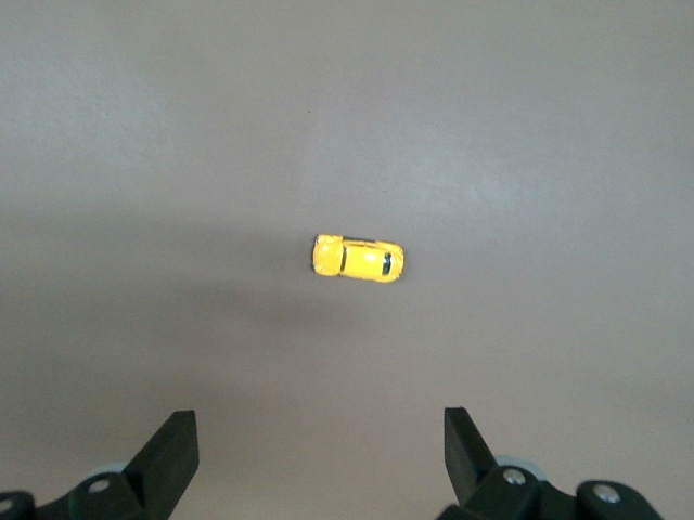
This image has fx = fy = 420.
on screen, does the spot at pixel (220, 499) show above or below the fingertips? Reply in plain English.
The spot at pixel (220, 499) appears below the fingertips in the photo.
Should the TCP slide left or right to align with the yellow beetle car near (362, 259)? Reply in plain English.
To grasp the yellow beetle car near (362, 259), the jaws have to slide right.
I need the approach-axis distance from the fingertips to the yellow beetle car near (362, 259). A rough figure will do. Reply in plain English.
The axial distance from the jaws to the yellow beetle car near (362, 259) is 31 centimeters.
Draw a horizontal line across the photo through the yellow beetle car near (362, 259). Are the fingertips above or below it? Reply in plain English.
In the photo, the fingertips are below the yellow beetle car near (362, 259).
